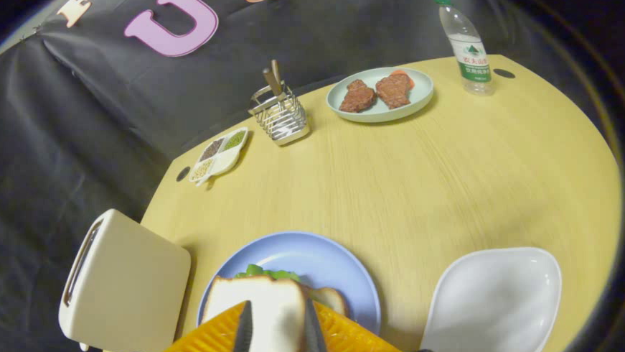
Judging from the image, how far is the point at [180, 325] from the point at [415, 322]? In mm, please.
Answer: 306
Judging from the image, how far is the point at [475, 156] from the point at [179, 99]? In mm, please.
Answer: 843
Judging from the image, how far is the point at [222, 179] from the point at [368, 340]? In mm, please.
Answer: 454
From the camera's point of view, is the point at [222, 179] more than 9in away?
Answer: Yes
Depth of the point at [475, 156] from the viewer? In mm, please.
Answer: 249
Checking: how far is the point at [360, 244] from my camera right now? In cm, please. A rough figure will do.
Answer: 24
